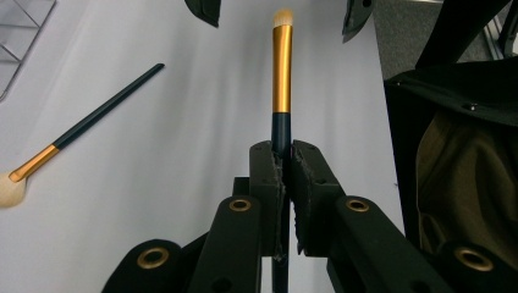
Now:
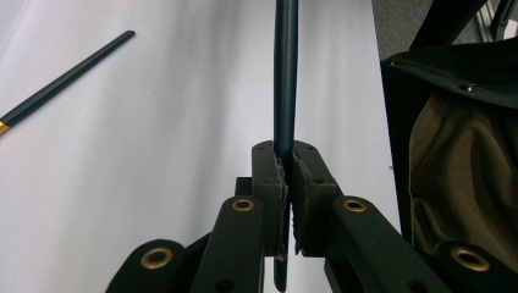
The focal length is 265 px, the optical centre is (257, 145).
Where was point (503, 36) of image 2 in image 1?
[512, 49]
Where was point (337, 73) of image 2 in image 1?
[345, 99]
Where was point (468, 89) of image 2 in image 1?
[471, 109]
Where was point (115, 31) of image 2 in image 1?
[147, 64]
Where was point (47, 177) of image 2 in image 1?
[90, 194]
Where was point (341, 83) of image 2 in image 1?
[349, 108]
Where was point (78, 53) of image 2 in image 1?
[116, 84]
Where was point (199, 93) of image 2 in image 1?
[221, 118]
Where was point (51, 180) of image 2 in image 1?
[94, 196]
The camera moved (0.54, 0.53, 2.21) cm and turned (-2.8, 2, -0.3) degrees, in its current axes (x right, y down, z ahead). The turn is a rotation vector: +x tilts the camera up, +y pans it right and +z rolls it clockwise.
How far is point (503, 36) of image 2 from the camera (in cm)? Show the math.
Match in image 1: (512, 49)
Lens distortion: small
With the camera's turn undone = (512, 49) rotated by (2.8, -2, 0.3) degrees = (500, 39)
Disparity in x = 500 - 503 = -3 px, too small to triangulate
Depth by eye ~ 113.3 cm
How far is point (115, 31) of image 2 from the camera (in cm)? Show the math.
Match in image 1: (147, 64)
Lens distortion: small
With the camera's turn undone = (147, 64) rotated by (2.8, -2, 0.3) degrees = (135, 48)
Disparity in x = 135 - 115 = 20 px
Pixels from centre = 135 - 257 = -122 px
Depth = (focal length * move right - pixels from centre * move ahead) / disparity = (265 * 0.54 - (-122) * 2.21) / 20 = (143.1 - (-269.62)) / 20 = 412.72 / 20 = 20.6 cm
